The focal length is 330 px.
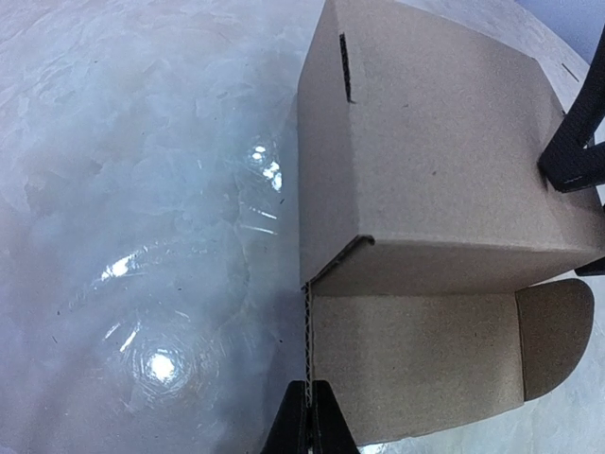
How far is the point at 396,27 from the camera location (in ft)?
0.318

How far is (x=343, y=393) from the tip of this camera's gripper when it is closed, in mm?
22

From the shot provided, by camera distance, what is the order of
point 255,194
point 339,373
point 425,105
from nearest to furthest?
point 425,105
point 339,373
point 255,194

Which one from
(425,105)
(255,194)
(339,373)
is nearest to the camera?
(425,105)

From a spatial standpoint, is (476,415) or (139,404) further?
(476,415)

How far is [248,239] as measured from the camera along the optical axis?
125mm

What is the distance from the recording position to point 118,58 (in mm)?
147

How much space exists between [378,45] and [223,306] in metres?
0.101

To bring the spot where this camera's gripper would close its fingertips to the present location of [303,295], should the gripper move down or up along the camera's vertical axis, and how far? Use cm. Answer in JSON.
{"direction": "up", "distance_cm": 2.6}

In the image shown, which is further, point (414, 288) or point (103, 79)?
point (103, 79)

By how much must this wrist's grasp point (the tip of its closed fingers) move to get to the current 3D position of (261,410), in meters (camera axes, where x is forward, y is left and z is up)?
(0.009, 0.016, -0.012)

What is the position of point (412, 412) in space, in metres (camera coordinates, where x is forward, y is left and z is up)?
(0.111, -0.042, -0.071)

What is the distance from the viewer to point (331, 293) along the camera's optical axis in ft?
0.379

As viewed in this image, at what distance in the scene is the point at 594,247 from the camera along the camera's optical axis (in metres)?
0.085

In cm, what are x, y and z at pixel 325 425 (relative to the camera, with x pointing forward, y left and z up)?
(6.8, -0.5, -4.6)

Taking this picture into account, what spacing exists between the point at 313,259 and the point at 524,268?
0.235 ft

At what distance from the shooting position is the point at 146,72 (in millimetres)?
146

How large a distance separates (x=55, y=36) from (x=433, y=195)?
0.231 metres

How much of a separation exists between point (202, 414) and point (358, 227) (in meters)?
0.084

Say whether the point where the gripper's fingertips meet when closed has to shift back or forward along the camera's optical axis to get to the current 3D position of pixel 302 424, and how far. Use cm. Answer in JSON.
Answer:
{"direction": "back", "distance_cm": 2.4}

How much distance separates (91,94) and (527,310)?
23.6 centimetres

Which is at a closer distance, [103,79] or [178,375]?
[178,375]

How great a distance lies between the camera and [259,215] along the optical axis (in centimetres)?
13.0

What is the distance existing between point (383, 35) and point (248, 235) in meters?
0.086

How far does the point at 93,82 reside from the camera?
0.453 ft

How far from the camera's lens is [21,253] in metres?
0.102

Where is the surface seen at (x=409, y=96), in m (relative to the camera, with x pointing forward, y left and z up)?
(0.084, -0.029, 0.036)
